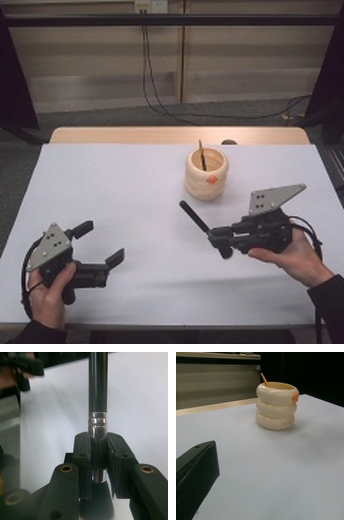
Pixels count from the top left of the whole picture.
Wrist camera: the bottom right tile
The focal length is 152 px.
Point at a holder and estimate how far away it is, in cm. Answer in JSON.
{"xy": [277, 405], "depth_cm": 34.3}
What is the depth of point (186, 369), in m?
1.288
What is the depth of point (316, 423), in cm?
44.4
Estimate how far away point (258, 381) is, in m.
1.891
